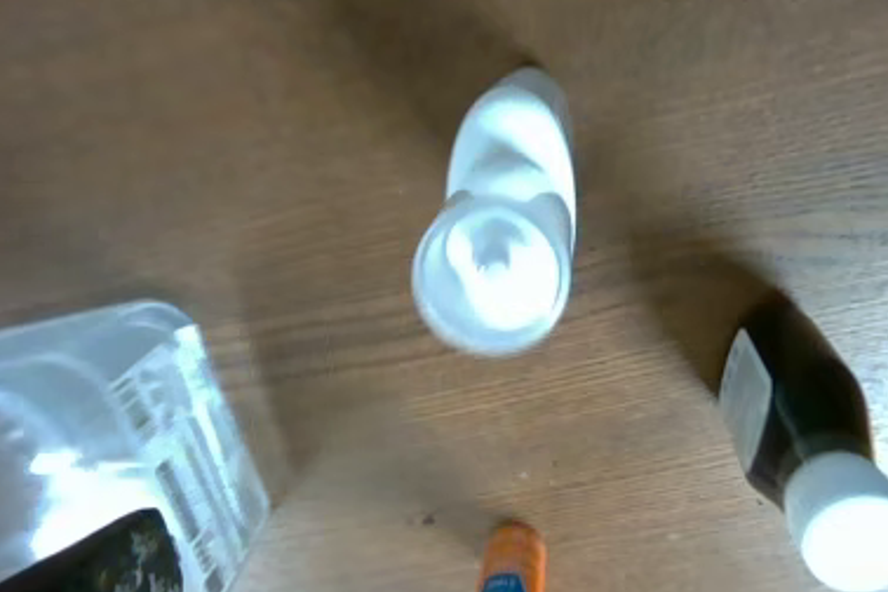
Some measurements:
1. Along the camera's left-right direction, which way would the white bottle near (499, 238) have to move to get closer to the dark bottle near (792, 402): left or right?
right
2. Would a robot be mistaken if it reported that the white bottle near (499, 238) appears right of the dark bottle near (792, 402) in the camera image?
yes
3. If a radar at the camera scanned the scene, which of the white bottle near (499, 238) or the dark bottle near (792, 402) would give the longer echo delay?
the dark bottle
